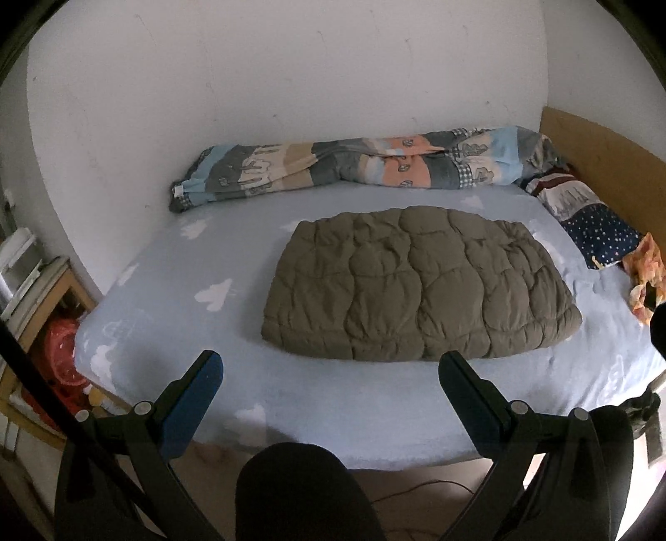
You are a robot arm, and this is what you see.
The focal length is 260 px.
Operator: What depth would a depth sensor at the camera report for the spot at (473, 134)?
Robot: 0.846 metres
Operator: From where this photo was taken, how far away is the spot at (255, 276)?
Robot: 0.574 metres
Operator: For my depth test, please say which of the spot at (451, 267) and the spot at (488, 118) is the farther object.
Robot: the spot at (488, 118)
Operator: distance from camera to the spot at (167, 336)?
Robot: 0.457 metres
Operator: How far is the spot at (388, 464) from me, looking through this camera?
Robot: 0.301 metres
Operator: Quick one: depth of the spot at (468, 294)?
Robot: 0.332 metres
